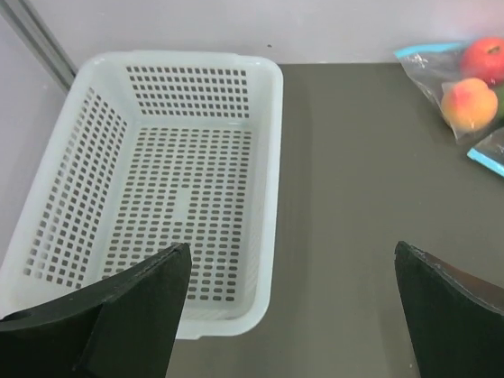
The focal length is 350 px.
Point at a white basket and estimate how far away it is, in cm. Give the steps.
Location: (273, 169)
Edges: (32, 182), (277, 202)
Apparent span = √((277 − 32)² + (202 − 182)²) = 246 px
Physical span ≈ 26.1 cm
Depth = focal length × physical span ÷ apparent span = 350 × 26.1 ÷ 246 = 37.1 cm
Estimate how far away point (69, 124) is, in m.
0.407
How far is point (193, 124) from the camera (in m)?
0.534
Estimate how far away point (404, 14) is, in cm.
52.8
